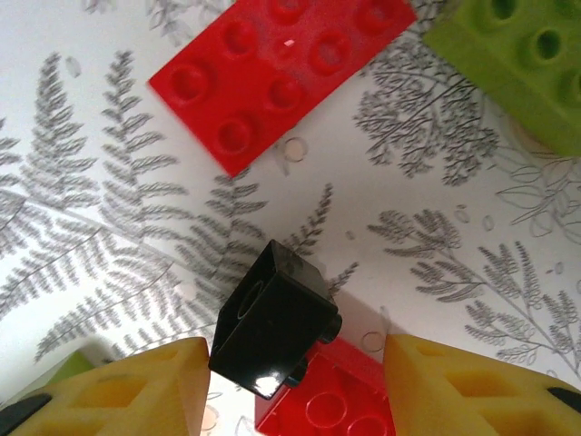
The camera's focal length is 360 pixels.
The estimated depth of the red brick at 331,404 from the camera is 10.7 centimetres.
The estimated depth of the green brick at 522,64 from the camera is 9.4 centimetres.
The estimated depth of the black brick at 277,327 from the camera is 8.4 centimetres.
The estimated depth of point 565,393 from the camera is 6.1 centimetres.
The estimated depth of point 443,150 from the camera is 11.6 centimetres.
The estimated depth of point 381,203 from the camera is 11.8 centimetres.
